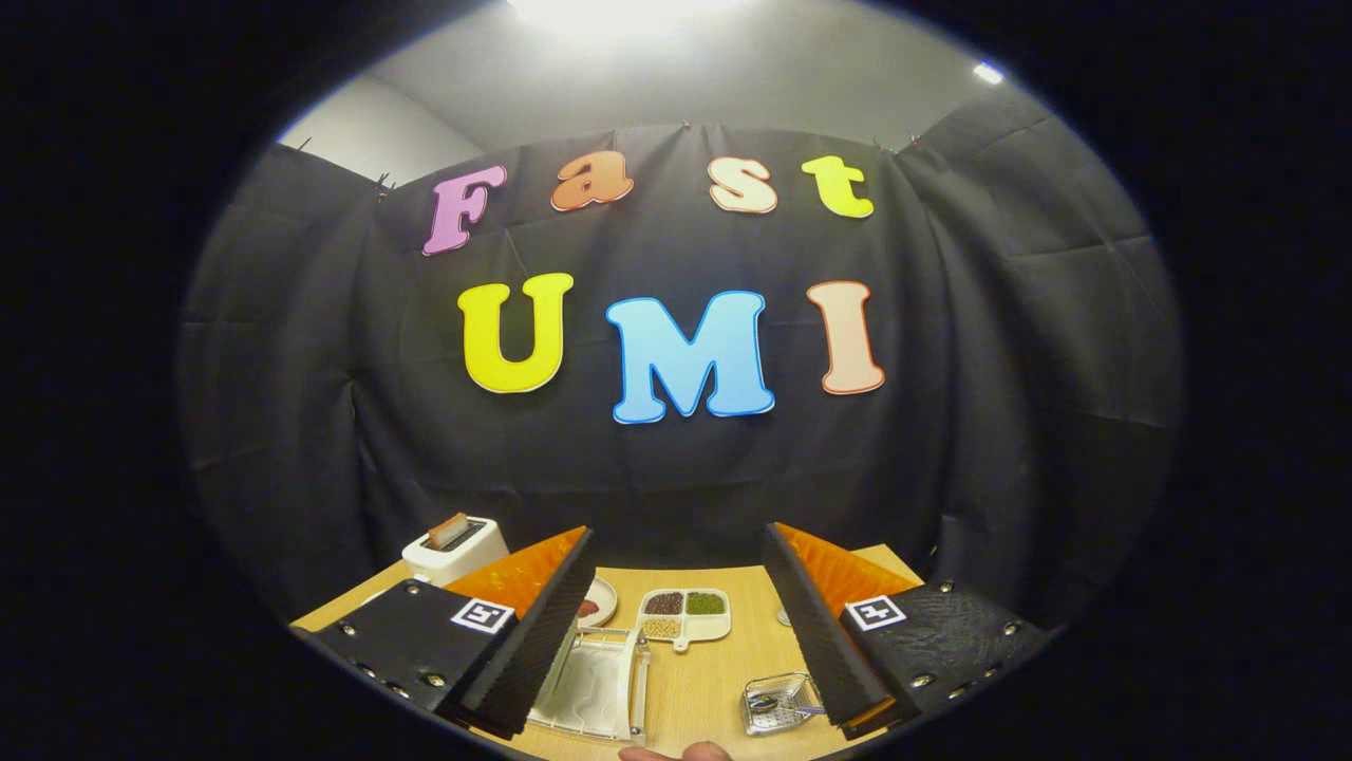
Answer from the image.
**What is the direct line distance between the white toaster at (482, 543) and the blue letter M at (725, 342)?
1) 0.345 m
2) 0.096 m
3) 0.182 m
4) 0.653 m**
4

